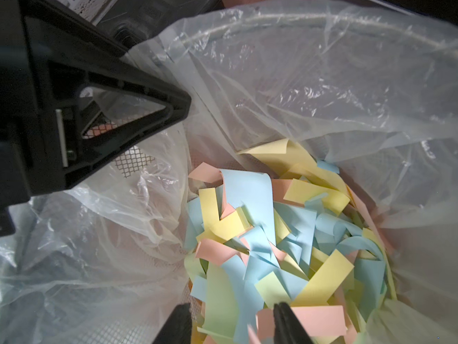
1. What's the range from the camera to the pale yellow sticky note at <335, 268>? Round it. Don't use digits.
Seven inches
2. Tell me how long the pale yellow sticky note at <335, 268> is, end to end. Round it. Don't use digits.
Two inches
